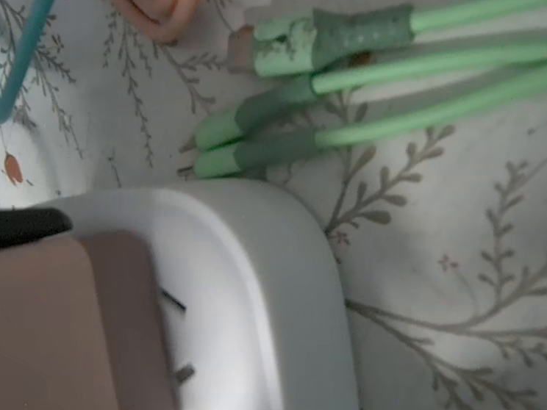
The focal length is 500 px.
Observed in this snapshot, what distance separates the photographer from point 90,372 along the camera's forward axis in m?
0.081

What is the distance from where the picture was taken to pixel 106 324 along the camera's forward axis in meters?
0.085

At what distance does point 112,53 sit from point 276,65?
6.2 cm

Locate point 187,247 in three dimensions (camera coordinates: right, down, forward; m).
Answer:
(-0.016, 0.008, 0.091)

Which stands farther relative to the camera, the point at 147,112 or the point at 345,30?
the point at 147,112

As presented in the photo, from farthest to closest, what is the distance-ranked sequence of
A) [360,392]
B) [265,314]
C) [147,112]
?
[147,112], [360,392], [265,314]

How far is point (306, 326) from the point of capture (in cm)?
9.1

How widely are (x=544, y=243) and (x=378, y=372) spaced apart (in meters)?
0.042

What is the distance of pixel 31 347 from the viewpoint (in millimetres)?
74

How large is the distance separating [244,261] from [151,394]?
30mm

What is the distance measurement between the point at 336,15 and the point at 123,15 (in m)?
0.061

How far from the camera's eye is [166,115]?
0.434ft

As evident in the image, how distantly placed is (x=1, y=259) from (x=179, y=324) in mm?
33

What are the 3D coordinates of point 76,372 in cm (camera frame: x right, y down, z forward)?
(-3.2, 2.5, 7.9)

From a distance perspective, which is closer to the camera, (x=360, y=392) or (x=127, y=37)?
(x=360, y=392)

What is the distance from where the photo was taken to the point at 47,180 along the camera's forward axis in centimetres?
16.7

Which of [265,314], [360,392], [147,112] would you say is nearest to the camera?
[265,314]

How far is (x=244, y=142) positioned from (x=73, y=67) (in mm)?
70

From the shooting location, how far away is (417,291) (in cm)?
9.7

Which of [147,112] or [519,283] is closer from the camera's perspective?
[519,283]

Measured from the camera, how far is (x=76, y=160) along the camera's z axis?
157mm

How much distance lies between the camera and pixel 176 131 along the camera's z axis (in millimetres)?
131

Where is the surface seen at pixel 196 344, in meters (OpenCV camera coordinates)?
(-0.014, 0.025, 0.092)
